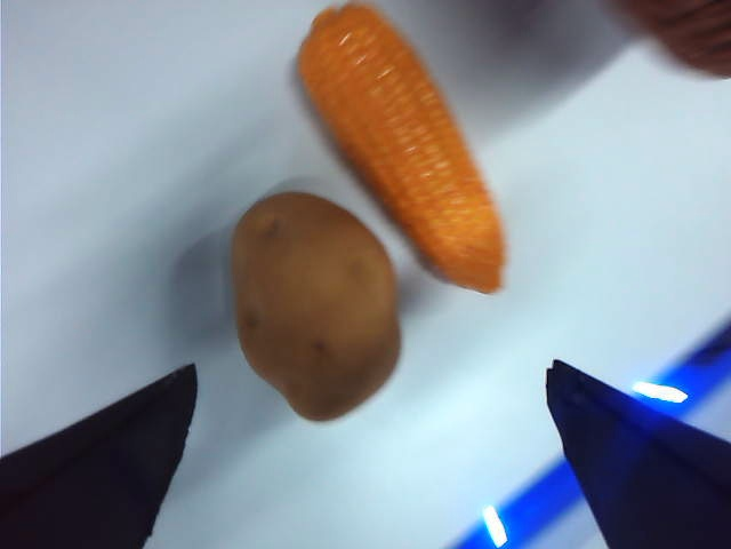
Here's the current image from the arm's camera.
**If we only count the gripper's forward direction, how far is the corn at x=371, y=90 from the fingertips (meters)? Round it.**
About 0.10 m, forward only.

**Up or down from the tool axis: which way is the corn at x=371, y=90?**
Shift up.

